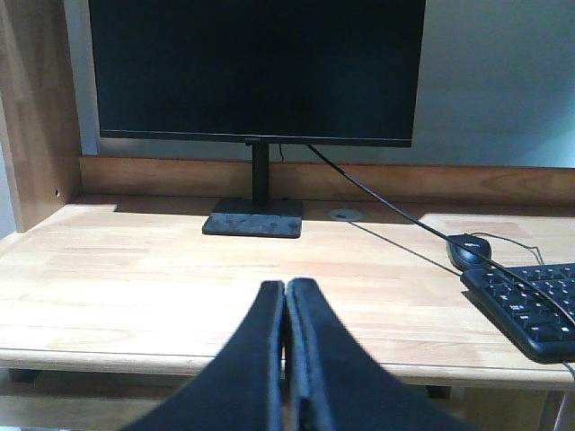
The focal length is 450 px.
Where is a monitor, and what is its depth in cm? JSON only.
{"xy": [255, 72], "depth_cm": 73.5}
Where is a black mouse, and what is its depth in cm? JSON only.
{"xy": [471, 244], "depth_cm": 67.2}
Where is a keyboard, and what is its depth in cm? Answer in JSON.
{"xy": [531, 310], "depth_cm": 51.7}
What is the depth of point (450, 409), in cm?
49.2
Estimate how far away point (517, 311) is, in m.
0.52
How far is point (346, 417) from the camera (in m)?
0.06
